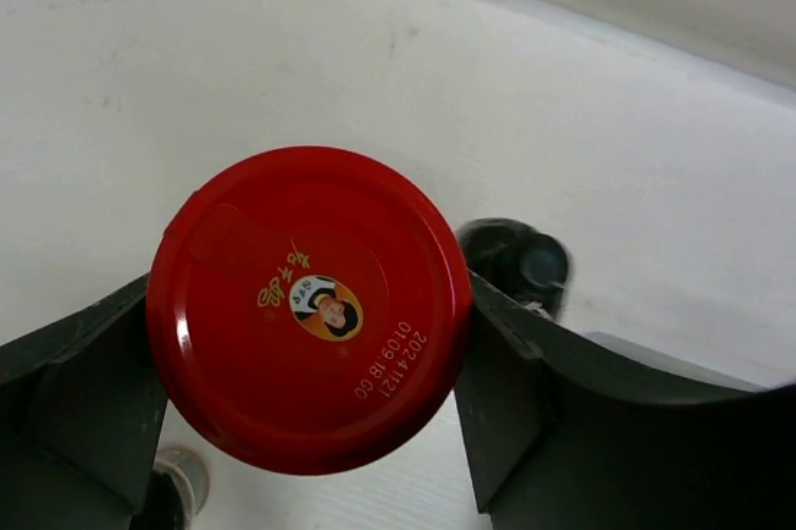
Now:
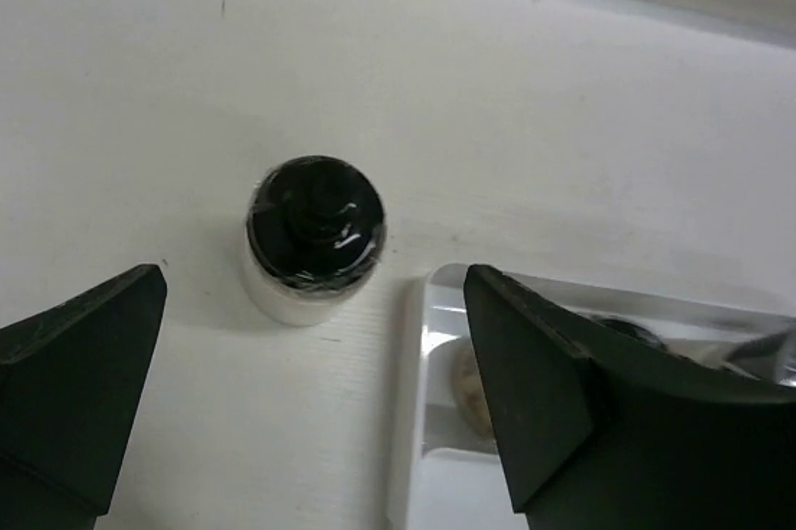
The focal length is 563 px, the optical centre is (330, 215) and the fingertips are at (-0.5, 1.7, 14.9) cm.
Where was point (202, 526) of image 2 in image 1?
out of view
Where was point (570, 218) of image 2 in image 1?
[703, 301]
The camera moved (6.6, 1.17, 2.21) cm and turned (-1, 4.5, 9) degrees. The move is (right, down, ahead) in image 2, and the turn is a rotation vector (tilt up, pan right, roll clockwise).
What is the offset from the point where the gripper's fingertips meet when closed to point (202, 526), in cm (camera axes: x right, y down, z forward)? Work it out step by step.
In image 1: out of view, so can't triangulate
Estimated depth ≈ 28.5 cm
Right of the camera ≈ -6.6 cm
Down from the camera ≈ 15.9 cm
Offset = (right, down, depth) - fingertips = (-6.6, 15.9, 28.5) - (-0.5, 1.7, 14.9) = (-6.1, 14.2, 13.6) cm
Would closing now pinch that exact spot? no
